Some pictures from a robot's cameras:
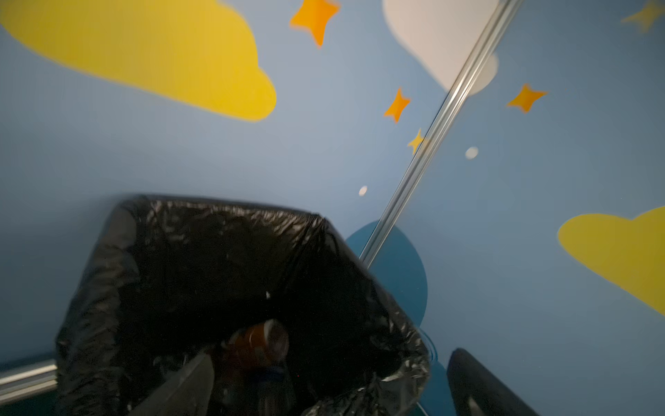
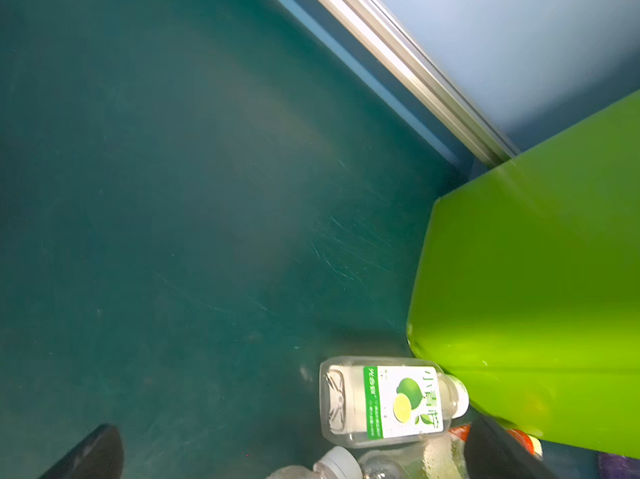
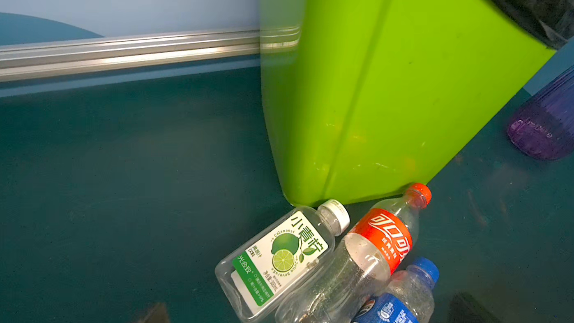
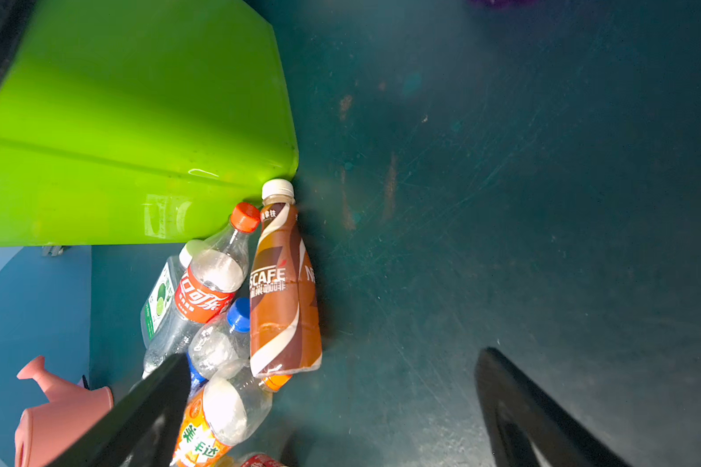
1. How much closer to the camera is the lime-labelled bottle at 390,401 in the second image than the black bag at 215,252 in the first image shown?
6 cm
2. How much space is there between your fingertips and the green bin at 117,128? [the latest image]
~19 cm
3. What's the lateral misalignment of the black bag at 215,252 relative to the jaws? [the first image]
left by 16 cm
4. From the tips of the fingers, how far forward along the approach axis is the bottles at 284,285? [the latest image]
~13 cm
